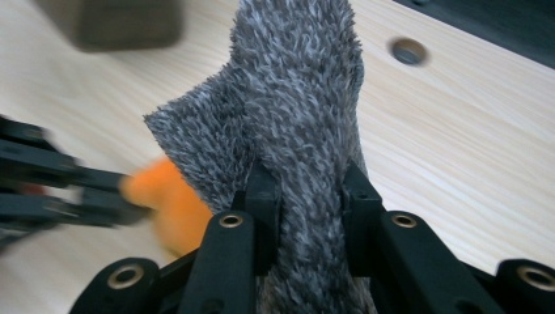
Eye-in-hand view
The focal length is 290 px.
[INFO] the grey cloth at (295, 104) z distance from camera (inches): 3.2
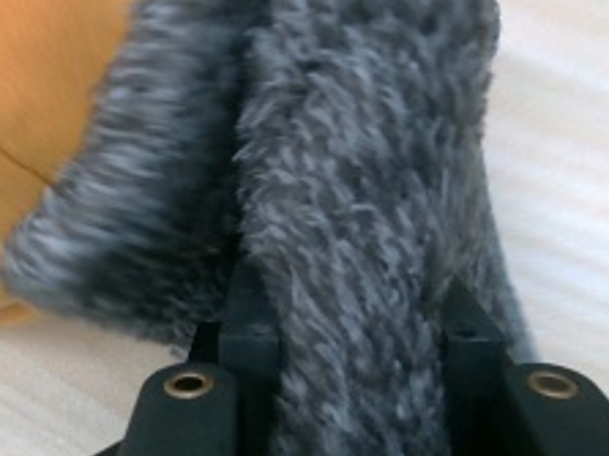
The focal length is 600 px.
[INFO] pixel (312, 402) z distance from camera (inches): 2.9
